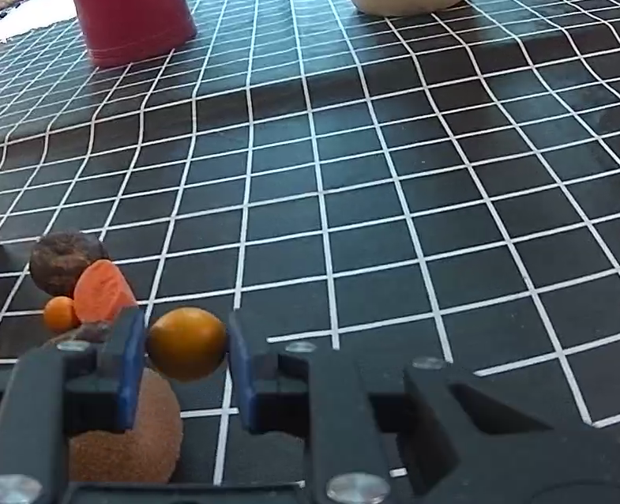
Estimate depth: point (x=91, y=167). I need it in meters. Answer: It's 0.450m away.
What distance separates point (x=331, y=103) from point (x=608, y=12) in meters? Answer: Estimated: 0.296m.
Measure how far point (x=447, y=381) and point (x=91, y=167) are from each other. I need it in meters. Answer: About 0.421m.
What's the distance between point (x=124, y=355) and point (x=279, y=63) in meters? Answer: roughly 0.449m
Which object has the greater depth, point (x=279, y=63) or point (x=124, y=355)? Answer: Point (x=279, y=63), I'd say.
